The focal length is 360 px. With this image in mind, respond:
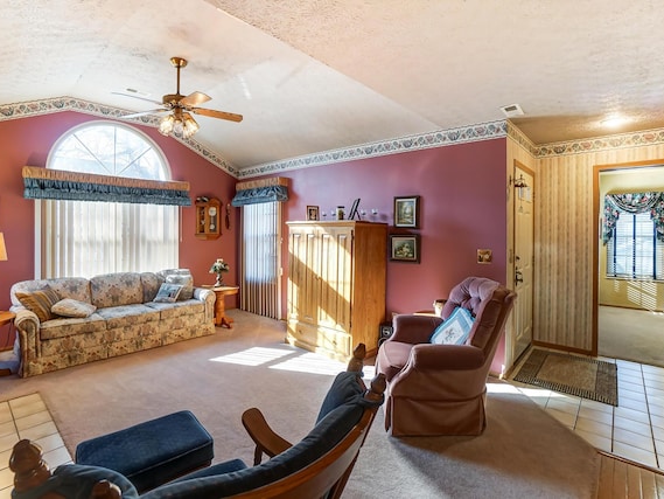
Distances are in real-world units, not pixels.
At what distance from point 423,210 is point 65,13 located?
3650 mm

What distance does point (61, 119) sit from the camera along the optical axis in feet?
15.5

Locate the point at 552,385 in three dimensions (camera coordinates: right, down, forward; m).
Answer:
(2.13, 1.31, 3.53)

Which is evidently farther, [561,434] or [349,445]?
[561,434]

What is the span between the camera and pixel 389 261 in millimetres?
4586

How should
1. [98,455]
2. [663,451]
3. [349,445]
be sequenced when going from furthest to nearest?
[663,451]
[98,455]
[349,445]

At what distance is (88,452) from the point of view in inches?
66.0

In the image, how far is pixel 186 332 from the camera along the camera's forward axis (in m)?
4.87

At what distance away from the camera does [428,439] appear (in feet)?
8.52

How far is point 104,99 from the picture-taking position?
4.79 metres

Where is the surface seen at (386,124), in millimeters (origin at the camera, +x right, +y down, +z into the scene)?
(635, -1450, 4217)

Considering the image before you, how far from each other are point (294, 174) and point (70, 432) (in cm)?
428

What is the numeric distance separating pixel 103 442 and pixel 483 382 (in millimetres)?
2398

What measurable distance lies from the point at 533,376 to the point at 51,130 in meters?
6.43

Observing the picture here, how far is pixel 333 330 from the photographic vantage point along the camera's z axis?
14.2ft

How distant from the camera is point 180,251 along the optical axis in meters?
5.94

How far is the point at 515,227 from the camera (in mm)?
3909

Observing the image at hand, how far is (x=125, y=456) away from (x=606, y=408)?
357 cm

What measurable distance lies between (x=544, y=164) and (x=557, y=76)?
2.14m

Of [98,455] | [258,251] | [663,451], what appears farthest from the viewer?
[258,251]

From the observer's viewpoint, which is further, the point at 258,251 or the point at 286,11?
the point at 258,251

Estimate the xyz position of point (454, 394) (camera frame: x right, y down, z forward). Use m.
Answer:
(0.87, 1.02, 2.58)

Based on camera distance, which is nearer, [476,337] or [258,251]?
[476,337]
